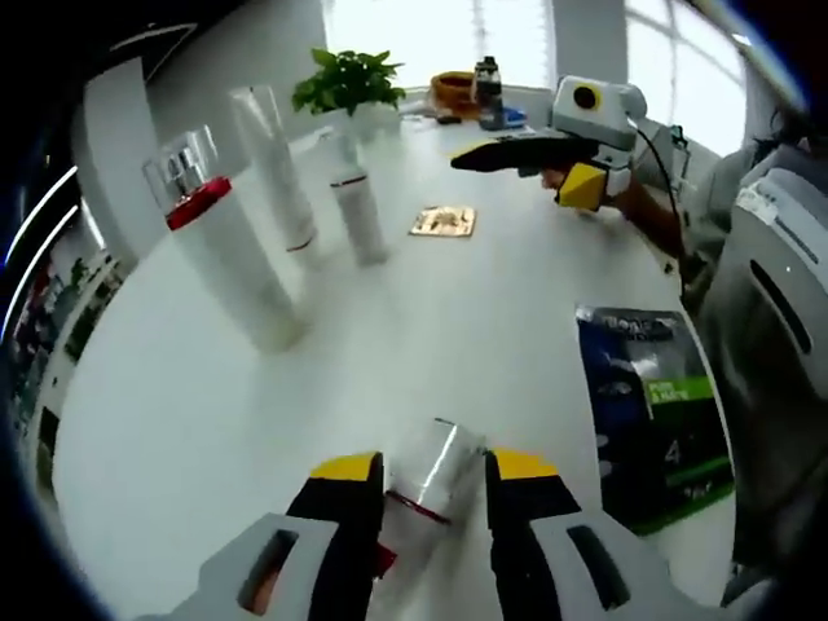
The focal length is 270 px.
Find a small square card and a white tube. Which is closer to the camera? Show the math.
Small square card: at (443, 221), depth ≈ 27.8 cm
White tube: at (277, 167), depth ≈ 16.5 cm
Comparison: 16.5 < 27.8
Closer to the camera: white tube
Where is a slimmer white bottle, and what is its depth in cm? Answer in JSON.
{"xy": [357, 207], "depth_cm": 19.8}
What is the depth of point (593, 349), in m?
0.159
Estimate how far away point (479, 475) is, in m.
0.124
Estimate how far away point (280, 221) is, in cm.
19.5
